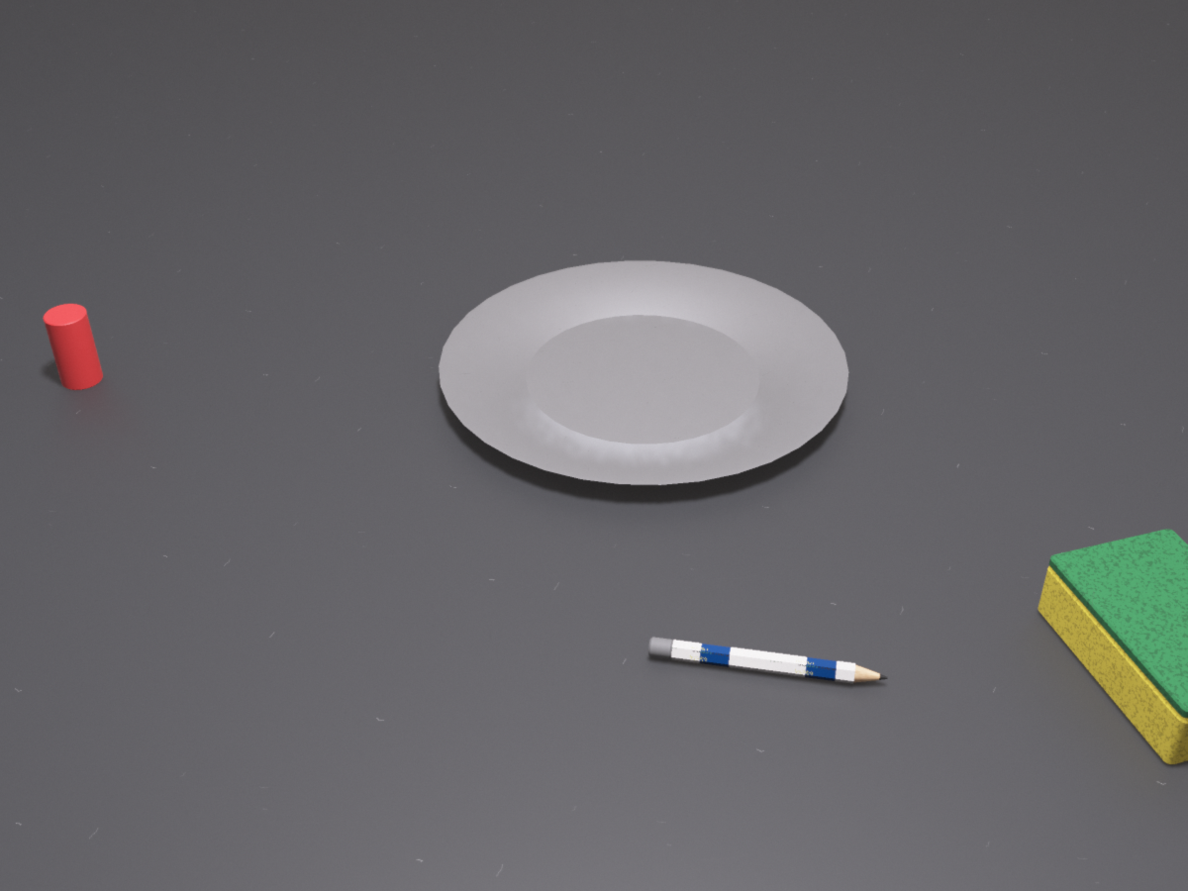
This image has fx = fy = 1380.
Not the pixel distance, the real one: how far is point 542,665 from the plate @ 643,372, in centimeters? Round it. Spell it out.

Twenty-seven centimetres

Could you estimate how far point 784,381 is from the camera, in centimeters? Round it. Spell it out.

Eighty-nine centimetres

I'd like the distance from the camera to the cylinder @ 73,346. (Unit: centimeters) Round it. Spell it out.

Eighty-nine centimetres

